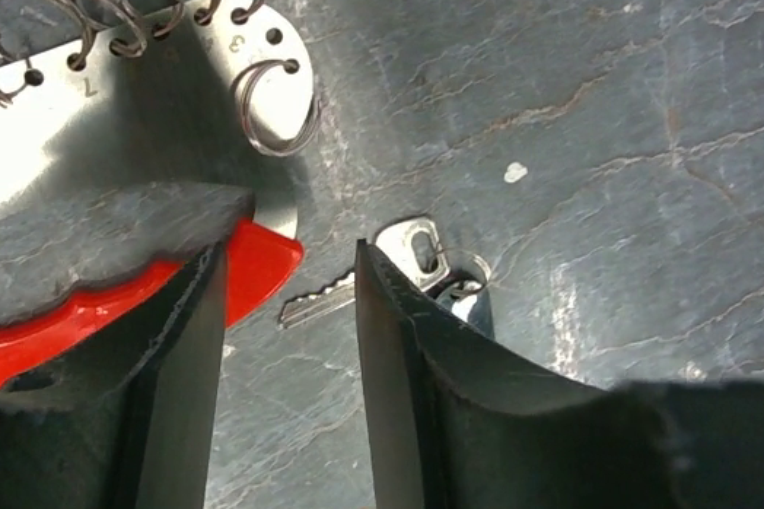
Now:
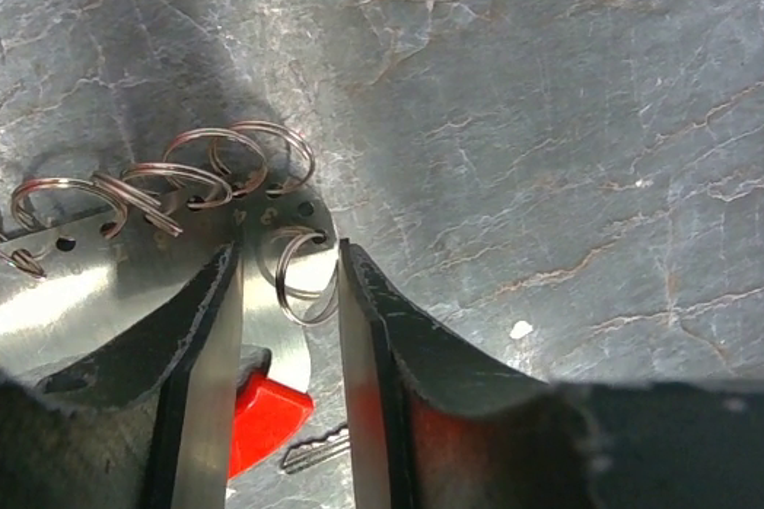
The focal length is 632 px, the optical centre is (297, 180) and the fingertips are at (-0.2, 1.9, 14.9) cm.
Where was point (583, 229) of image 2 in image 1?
[572, 60]
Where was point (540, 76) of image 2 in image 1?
out of view
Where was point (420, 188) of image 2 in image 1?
[394, 16]
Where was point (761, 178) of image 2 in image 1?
[761, 0]
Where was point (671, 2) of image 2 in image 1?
out of view
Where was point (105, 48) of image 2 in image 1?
out of view
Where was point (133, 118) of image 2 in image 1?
out of view
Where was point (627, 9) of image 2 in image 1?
out of view
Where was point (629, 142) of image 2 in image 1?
out of view
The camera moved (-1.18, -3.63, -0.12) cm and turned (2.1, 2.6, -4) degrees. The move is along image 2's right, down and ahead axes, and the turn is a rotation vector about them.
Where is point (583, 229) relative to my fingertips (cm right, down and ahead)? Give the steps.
In image 1: (572, 60)
Lens distortion: small
With the camera's turn undone = (572, 60) rotated by (-2.1, -2.6, 4) degrees = (544, 104)
Shift in y = 104 − 229 = -125 px
Pixels from centre = 104 − 180 = -76 px
Depth = (focal length × move down − pixels from centre × move ahead) ÷ shift = (632 × (-3.63) − (-76) × (-0.12)) ÷ (-125) = (-2294.16 − 9.12) ÷ (-125) = -2303.28 ÷ (-125) = 18.4 cm
Right of the camera = (x − centre x) × depth ÷ focal length = (583 − 297) × 18.4 ÷ 632 = 8.3 cm
Down from the camera = (y − centre y) × depth ÷ focal length = (229 − 180) × 18.4 ÷ 632 = 1.4 cm
Offset = (right, down, depth) − fingertips = (8.3, 1.4, 18.4) − (-0.2, 1.9, 14.9) = (8.5, -0.5, 3.5) cm
Between the fingers? no
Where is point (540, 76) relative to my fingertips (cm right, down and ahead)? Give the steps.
In image 1: out of view, so can't triangulate
Estimated depth ≈ 16.1 cm
Right of the camera = (x − centre x) × depth ÷ focal length = (540 − 297) × 16.1 ÷ 632 = 6.2 cm
Down from the camera = (y − centre y) × depth ÷ focal length = (76 − 180) × 16.1 ÷ 632 = -2.6 cm
Offset = (right, down, depth) − fingertips = (6.2, -2.6, 16.1) − (-0.2, 1.9, 14.9) = (6.4, -4.5, 1.2) cm
Between the fingers? no
